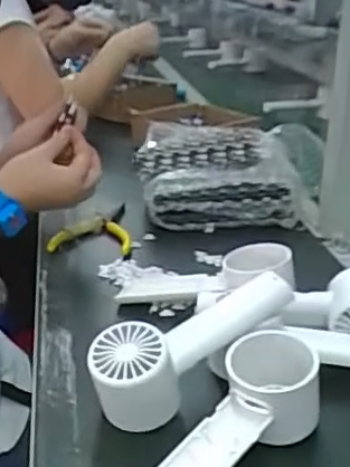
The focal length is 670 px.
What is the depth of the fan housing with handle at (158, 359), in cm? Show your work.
Edge pixels: (87, 367), (294, 296)
Real size ≈ 15.4 cm
Size in the image = √((294 − 87)² + (367 − 296)²) = 219 px
Distance from the camera = focal length × real size ÷ size in the image = 670 × 15.4 ÷ 219 = 47.1 cm
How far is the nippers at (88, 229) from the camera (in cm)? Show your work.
Edge pixels: (45, 248), (129, 233)
Real size ≈ 9.8 cm
Size in the image = √((129 − 45)² + (248 − 233)²) = 85 px
Distance from the camera = focal length × real size ÷ size in the image = 670 × 9.8 ÷ 85 = 77.2 cm
